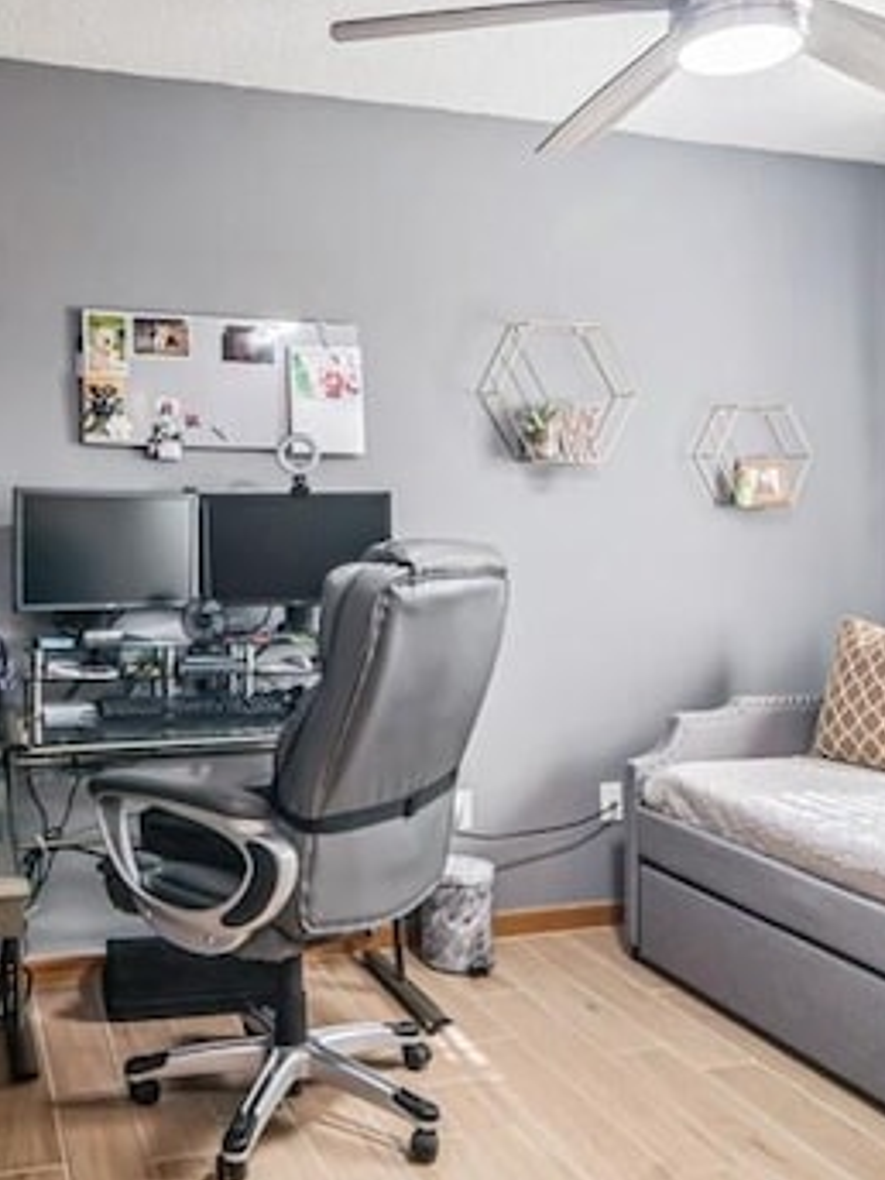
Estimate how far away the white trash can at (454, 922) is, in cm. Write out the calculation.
Opposite edges: (455, 853), (454, 974)
True span ≈ 32.6 cm
Apparent span = √((455 - 454)² + (974 - 853)²) = 121 px
Focal length ≈ 1150 px
Depth = focal length · true span / apparent span = 1150 · 32.6 / 121 = 309.8 cm
